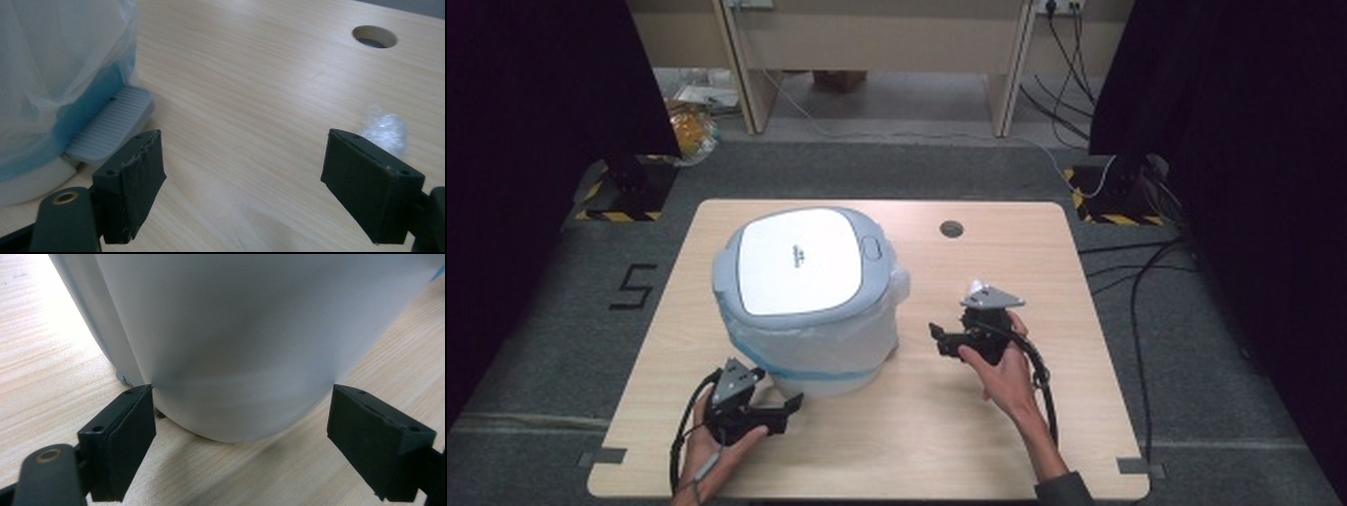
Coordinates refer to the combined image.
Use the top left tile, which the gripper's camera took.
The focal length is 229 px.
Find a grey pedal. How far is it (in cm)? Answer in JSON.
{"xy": [107, 128], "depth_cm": 16.4}
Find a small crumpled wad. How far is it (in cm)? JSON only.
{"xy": [384, 128], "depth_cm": 16.5}
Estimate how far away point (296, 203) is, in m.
0.155
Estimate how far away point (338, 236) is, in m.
0.142
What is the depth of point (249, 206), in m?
0.155
